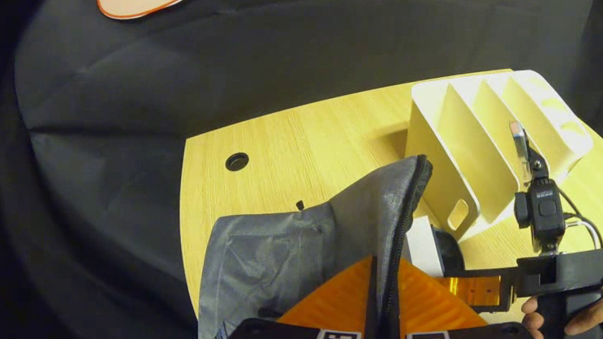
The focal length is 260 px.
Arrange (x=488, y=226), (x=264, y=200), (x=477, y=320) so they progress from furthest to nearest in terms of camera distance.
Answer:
1. (x=264, y=200)
2. (x=488, y=226)
3. (x=477, y=320)

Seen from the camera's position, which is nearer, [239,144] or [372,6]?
[372,6]

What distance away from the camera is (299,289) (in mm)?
344

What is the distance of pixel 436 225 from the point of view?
1.313ft

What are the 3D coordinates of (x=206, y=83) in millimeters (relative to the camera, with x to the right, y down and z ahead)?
(-231, -212, 544)

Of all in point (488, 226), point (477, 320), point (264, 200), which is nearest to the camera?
point (477, 320)

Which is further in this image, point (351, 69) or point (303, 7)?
point (351, 69)

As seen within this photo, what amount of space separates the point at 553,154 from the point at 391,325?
0.48 m

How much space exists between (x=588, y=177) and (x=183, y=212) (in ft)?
3.17

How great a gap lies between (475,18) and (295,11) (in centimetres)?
48.4

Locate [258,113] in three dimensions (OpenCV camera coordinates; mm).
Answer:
(-118, -160, 662)

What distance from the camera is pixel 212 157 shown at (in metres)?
0.61

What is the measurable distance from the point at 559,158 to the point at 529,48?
656 mm

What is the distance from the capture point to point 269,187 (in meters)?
0.52

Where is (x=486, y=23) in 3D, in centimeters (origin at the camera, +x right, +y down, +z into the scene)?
(48.4, -48.0, 48.2)

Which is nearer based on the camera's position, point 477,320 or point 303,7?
point 477,320

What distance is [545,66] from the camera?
2.086 feet

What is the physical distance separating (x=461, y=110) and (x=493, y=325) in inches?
16.44

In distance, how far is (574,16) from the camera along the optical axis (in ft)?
1.30

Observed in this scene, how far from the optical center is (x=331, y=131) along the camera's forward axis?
60.0 cm

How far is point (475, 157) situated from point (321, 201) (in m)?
0.29

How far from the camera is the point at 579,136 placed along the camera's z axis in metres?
0.26

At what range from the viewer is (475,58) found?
60.0 cm
